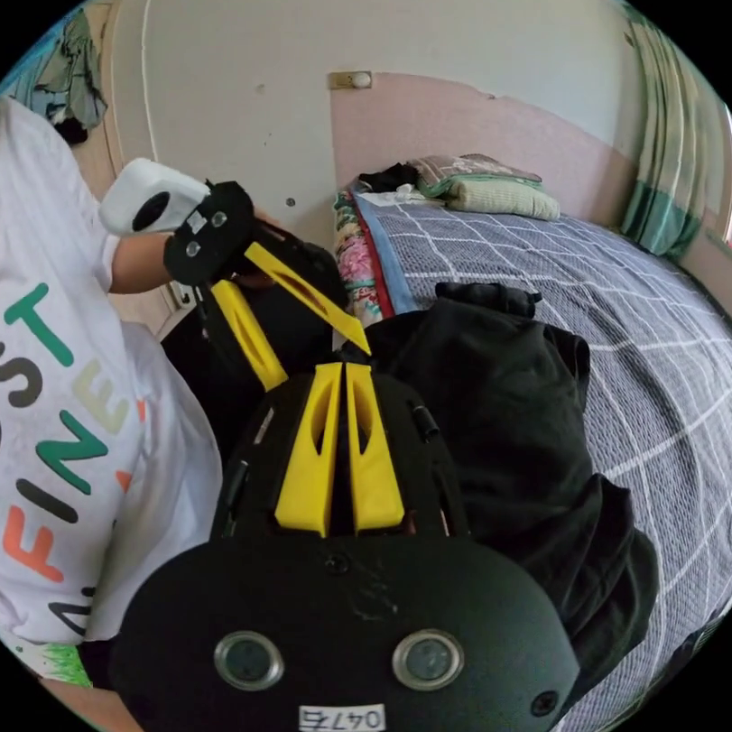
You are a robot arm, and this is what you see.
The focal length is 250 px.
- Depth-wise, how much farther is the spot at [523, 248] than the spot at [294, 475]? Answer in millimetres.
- ~481 mm
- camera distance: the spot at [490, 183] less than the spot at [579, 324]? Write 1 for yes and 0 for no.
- 0
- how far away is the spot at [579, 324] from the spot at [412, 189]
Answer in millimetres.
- ~808 mm
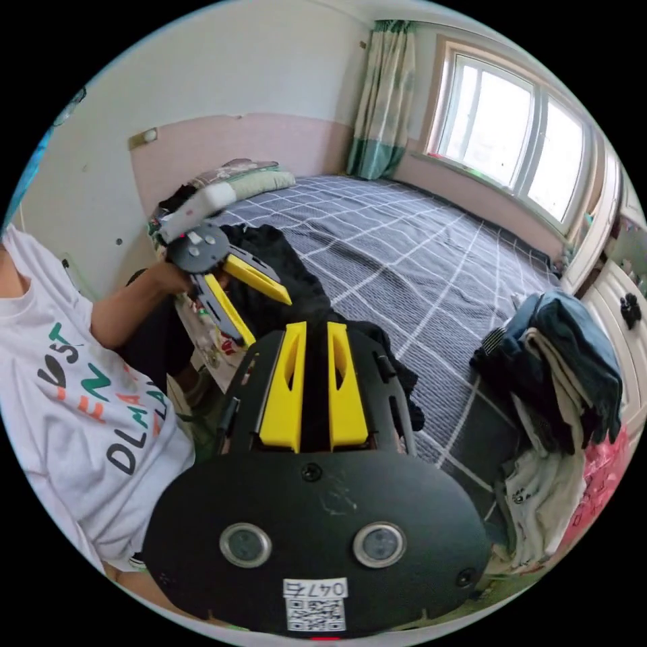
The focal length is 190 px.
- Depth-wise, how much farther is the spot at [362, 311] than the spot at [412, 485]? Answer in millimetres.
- ~379 mm
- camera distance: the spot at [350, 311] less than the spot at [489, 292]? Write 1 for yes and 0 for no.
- 1
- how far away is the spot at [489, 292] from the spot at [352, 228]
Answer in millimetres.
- ~574 mm
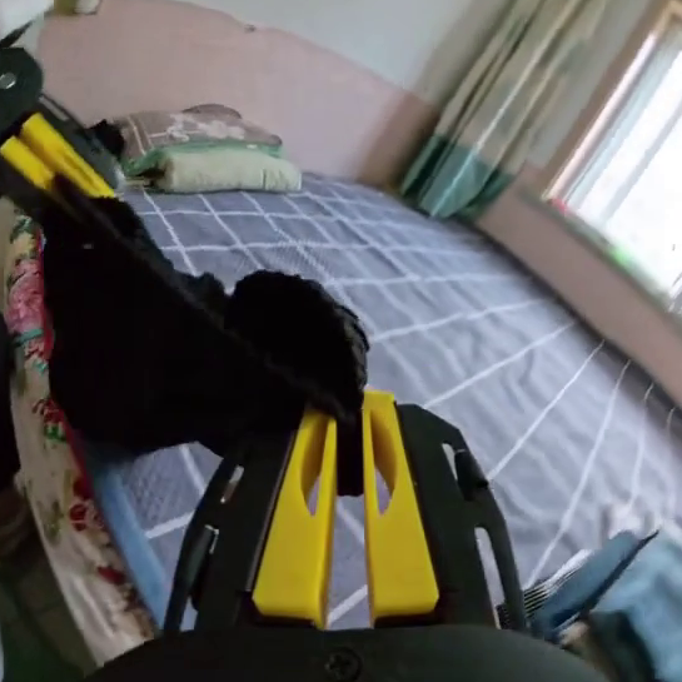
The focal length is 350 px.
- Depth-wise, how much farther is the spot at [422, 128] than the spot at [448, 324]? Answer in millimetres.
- ~849 mm
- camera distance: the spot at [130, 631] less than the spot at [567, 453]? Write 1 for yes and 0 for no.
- 1
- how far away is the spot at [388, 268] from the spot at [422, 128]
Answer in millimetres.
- ~1266 mm
